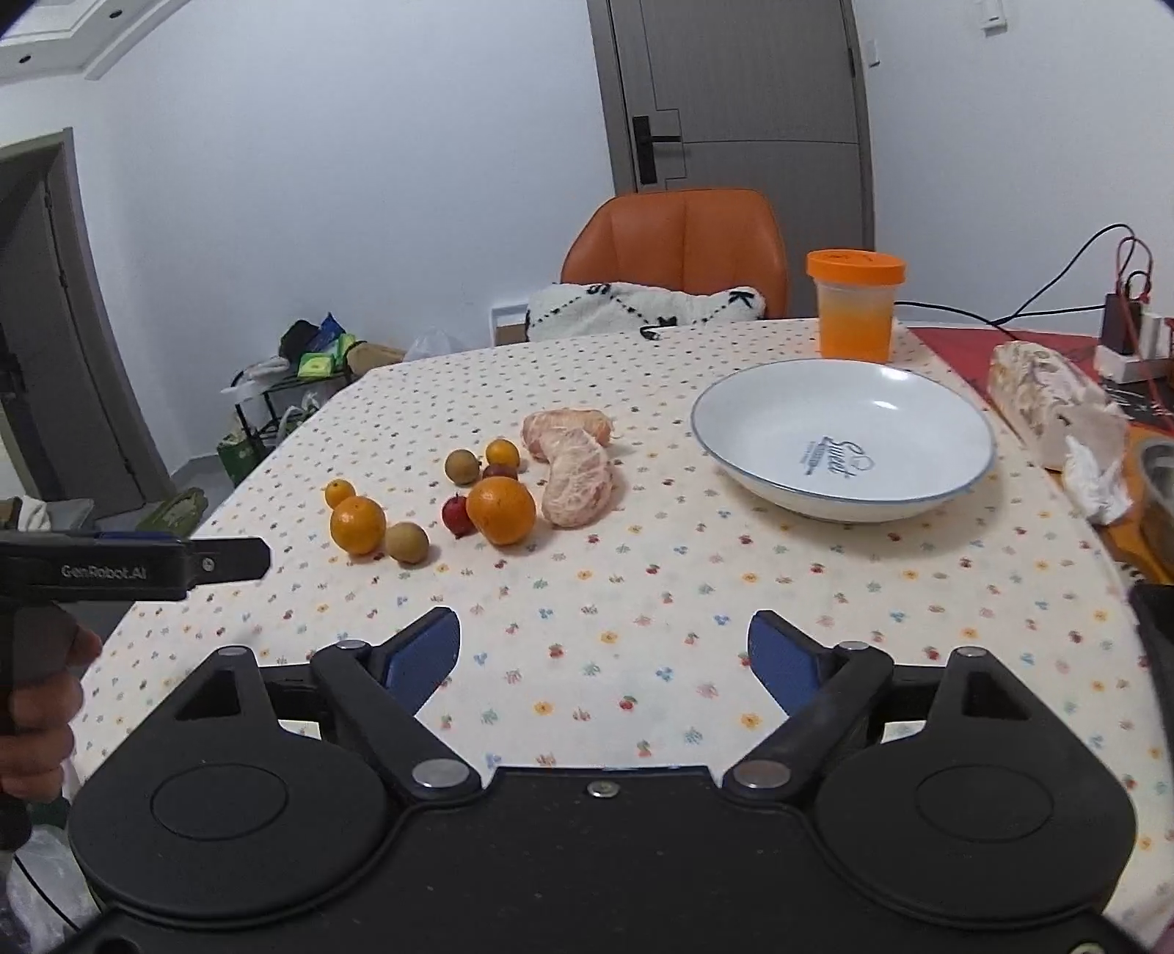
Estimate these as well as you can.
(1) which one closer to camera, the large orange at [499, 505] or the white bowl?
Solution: the large orange
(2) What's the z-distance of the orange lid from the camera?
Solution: 44.4 cm
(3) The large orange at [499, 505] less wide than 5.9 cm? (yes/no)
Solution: yes
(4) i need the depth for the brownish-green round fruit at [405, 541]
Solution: 31.5 cm
